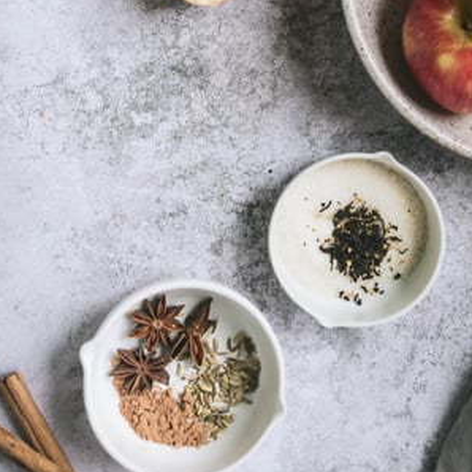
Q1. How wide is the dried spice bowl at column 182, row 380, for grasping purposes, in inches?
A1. 4.0 inches

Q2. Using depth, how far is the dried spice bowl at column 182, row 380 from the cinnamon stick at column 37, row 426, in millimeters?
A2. 78 millimeters

